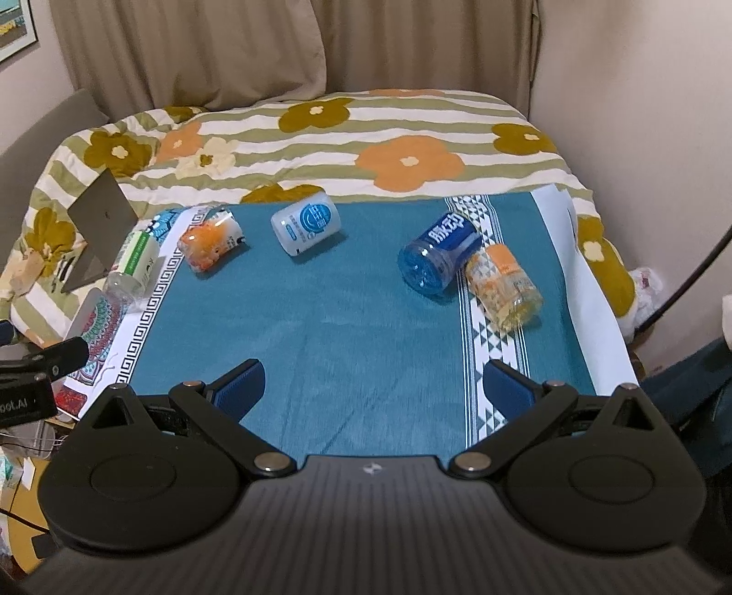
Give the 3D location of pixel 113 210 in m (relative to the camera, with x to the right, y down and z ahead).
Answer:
(-0.743, -0.204, 0.767)

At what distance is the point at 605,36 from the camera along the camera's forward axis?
2.047 ft

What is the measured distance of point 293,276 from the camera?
42.6cm

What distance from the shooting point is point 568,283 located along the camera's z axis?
1.155 feet

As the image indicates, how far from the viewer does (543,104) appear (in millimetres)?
1143

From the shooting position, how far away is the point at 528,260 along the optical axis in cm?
41.4

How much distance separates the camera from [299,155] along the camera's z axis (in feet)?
3.167

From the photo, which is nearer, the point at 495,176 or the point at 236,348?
the point at 236,348

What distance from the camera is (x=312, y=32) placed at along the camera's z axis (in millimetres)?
1042

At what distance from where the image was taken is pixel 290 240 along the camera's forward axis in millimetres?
409

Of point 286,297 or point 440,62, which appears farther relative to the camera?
point 440,62

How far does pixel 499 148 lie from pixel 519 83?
0.616 meters

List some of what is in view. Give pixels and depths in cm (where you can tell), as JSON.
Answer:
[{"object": "orange-printed cup", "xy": [212, 243], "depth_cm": 41.7}, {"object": "blue cup", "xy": [438, 254], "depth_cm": 35.2}, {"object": "blue label", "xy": [308, 224], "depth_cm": 41.1}, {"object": "blue cloth", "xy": [348, 330], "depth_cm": 37.1}, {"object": "clear orange-labelled cup", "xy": [503, 286]}]

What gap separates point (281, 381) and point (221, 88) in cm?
157.2

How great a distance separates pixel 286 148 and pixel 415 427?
3.137 feet

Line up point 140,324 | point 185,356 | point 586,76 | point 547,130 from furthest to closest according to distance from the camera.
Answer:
1. point 547,130
2. point 586,76
3. point 140,324
4. point 185,356

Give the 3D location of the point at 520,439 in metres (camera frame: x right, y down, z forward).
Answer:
(0.032, 0.033, 0.062)

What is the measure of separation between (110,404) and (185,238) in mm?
388
